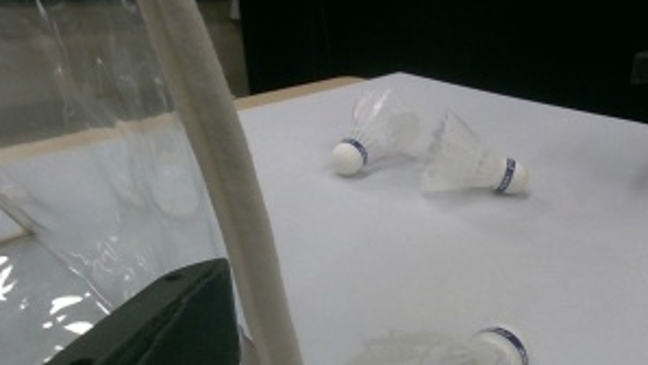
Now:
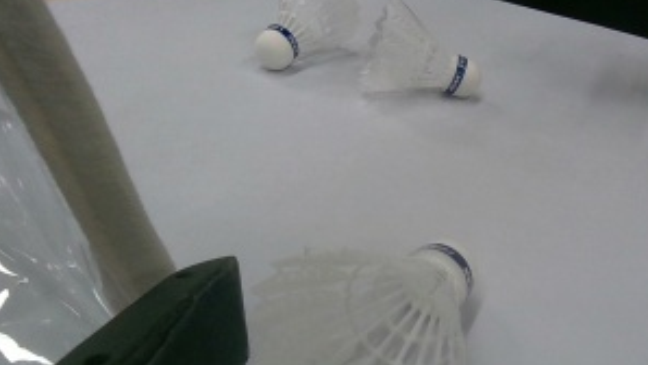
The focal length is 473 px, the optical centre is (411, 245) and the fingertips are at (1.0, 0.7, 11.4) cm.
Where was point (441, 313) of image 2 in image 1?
out of view
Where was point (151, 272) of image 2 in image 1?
[284, 346]
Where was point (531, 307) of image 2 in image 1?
out of view
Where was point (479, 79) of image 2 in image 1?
[527, 177]
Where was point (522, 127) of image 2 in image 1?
[569, 219]
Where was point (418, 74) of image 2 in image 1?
[472, 176]
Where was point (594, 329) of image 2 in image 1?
out of view
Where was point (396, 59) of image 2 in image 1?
[452, 164]
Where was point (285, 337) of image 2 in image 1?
out of view
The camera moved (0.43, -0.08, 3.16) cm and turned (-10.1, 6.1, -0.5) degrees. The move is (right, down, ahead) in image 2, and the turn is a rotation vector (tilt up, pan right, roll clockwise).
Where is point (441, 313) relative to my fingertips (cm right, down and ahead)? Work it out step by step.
Same point in image 1: out of view, so can't triangulate
Depth ≈ 17.1 cm
Right of the camera = (x − centre x) × depth ÷ focal length = (441 − 411) × 17.1 ÷ 473 = 1.1 cm
Down from the camera = (y − centre y) × depth ÷ focal length = (313 − 245) × 17.1 ÷ 473 = 2.5 cm
Offset = (right, down, depth) − fingertips = (1.1, 2.5, 17.1) − (1.0, 0.7, 11.4) = (0.1, 1.8, 5.7) cm
Is that point where the fingertips would close? no
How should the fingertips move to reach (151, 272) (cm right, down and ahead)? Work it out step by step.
Same point in image 1: (284, 346)
Lens distortion: small
Corrected for the turn = (284, 346) rotated by (10.1, -6.1, 0.5) degrees = (231, 262)
Shift in x = 231 − 151 = 80 px
Pixels from centre = 231 − 411 = -180 px
Depth = (focal length × move right − pixels from centre × move ahead) ÷ shift = (473 × 0.43 − (-180) × 3.16) ÷ 80 = (203.39 − (-568.8)) ÷ 80 = 772.19 ÷ 80 = 9.7 cm
Right of the camera = (x − centre x) × depth ÷ focal length = (151 − 411) × 9.7 ÷ 473 = -5.3 cm
Down from the camera = (y − centre y) × depth ÷ focal length = (272 − 245) × 9.7 ÷ 473 = 0.6 cm
Offset = (right, down, depth) − fingertips = (-5.3, 0.6, 9.7) − (1.0, 0.7, 11.4) = (-6.3, -0.1, -1.7) cm
Is that point where the fingertips would close? no
